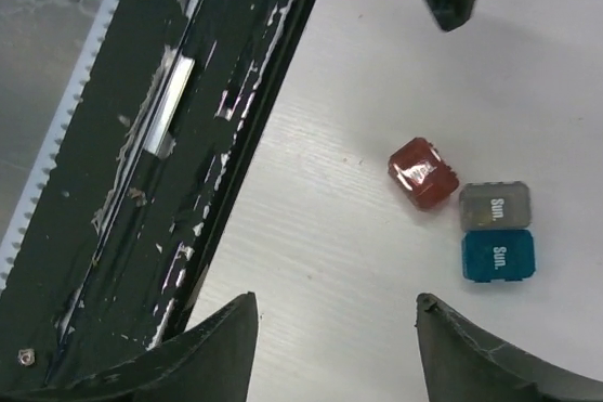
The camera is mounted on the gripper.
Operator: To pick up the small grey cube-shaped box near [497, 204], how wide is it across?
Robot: 1.1 inches or so.
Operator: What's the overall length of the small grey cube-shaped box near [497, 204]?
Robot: 1.6 inches.
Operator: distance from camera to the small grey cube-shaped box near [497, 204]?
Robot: 9.6 inches.
